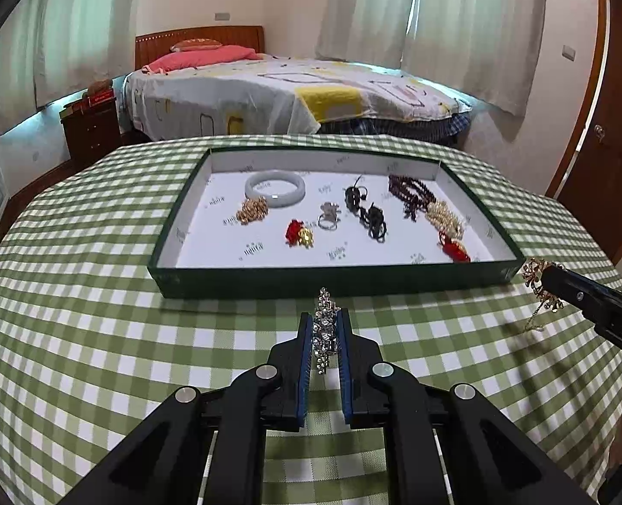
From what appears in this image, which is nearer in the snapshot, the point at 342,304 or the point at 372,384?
the point at 372,384

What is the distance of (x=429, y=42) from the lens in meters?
1.165

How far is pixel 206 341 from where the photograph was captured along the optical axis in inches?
6.36

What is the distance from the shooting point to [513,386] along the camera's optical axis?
5.52 inches

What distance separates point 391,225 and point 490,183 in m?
0.293

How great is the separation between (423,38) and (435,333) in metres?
1.875

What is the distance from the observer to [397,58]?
1422 millimetres

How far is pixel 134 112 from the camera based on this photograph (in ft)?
4.384

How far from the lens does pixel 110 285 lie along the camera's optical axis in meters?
0.182

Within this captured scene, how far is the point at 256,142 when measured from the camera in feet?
1.368

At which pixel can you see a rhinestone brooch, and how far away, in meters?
(325,328), 0.124 meters

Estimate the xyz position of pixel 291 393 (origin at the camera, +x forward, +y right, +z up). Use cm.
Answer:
(7.0, -0.6, -4.1)

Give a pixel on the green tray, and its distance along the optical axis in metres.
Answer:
(335, 278), 0.179 metres

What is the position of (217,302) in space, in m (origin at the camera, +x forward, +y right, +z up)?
(0.185, -0.069, -0.037)

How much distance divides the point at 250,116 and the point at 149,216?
463 mm

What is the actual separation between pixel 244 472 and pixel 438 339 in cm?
17.5

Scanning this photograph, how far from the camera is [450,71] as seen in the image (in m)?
1.185

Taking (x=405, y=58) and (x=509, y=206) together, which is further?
(x=405, y=58)

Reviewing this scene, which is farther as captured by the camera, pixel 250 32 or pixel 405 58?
pixel 250 32
